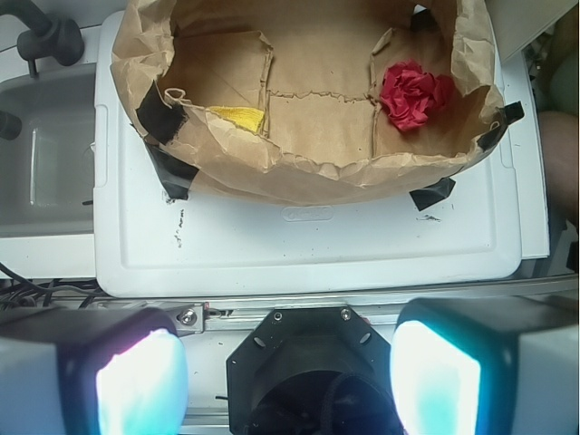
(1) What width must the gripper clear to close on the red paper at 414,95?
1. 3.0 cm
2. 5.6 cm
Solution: 2.
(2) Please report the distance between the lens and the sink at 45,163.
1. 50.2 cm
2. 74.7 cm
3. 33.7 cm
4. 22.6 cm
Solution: 3.
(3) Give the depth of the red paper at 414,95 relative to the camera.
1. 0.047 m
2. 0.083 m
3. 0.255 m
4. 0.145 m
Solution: 3.
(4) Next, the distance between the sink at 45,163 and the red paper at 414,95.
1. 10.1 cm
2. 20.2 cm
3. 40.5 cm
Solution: 3.
